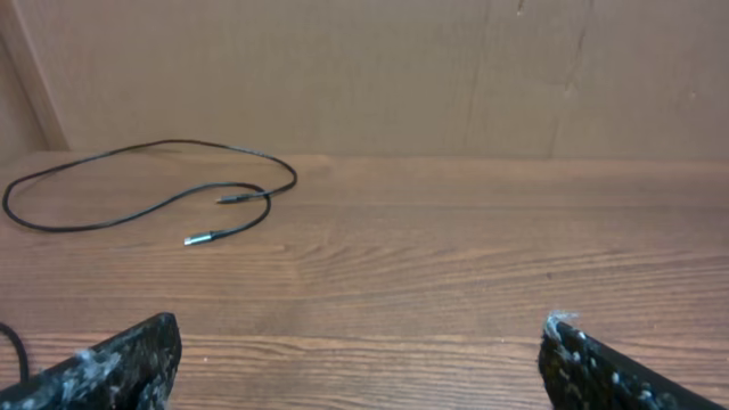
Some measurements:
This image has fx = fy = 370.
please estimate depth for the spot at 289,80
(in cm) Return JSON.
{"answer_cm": 56.9}

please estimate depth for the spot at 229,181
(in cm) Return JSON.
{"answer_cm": 53.4}

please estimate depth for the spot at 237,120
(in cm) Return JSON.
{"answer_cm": 60.0}

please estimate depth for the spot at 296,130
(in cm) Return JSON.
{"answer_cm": 60.8}

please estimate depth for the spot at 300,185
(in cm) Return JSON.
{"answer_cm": 52.6}

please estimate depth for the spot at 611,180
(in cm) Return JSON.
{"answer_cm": 54.9}

